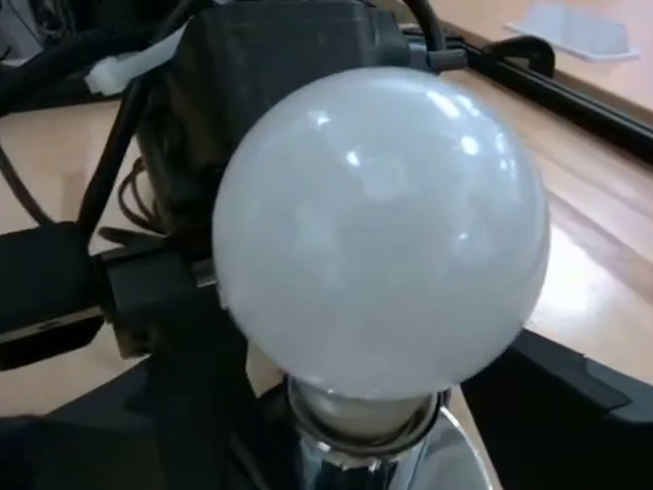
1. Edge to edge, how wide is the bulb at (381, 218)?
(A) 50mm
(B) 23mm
(A) 50mm
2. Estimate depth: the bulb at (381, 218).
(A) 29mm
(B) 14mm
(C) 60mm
(C) 60mm
